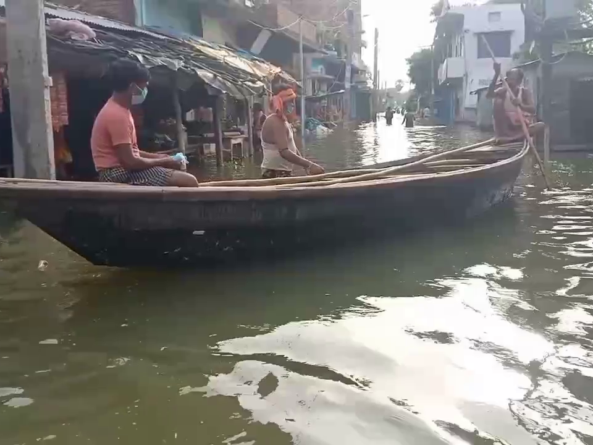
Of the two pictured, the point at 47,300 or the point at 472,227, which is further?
the point at 472,227

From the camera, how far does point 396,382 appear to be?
3812 millimetres

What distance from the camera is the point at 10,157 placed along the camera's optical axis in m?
11.3

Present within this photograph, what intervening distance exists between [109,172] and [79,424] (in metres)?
2.56

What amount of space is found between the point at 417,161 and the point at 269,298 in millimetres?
4135

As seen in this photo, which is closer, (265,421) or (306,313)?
(265,421)

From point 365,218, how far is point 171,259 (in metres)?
1.86

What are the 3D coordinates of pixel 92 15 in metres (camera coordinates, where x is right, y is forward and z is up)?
(-3.85, 14.00, 3.91)

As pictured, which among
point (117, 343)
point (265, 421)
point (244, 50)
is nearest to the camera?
point (265, 421)

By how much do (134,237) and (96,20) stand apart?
9.16 metres

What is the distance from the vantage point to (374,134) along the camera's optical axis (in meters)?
31.3

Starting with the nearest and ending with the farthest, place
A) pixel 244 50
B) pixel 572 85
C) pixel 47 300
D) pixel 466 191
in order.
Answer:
1. pixel 47 300
2. pixel 466 191
3. pixel 572 85
4. pixel 244 50

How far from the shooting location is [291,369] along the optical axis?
401cm

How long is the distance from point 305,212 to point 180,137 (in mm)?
7794

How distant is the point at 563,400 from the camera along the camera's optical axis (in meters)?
3.49

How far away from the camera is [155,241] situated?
213 inches

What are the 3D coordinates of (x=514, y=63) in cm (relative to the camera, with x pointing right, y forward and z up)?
(769, 2575, 562)

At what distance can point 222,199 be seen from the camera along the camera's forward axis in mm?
5399

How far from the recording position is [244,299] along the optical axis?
5.28 metres

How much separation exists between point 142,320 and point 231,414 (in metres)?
1.55

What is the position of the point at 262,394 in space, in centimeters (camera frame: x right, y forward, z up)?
(-17, 371, -87)

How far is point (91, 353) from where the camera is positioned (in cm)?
428

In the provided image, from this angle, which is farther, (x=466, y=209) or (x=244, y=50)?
(x=244, y=50)
